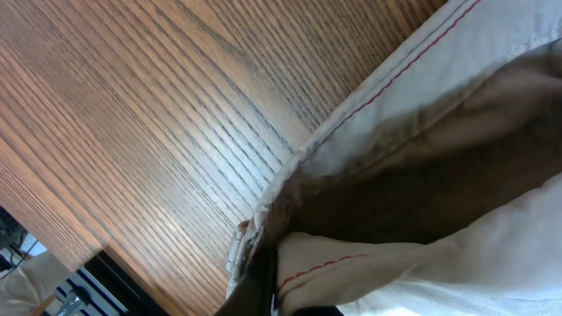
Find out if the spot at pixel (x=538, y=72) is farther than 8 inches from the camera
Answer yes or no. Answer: No
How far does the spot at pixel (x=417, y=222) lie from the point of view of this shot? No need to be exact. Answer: 6 inches
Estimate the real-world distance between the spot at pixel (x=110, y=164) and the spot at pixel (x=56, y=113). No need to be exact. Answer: 2 inches
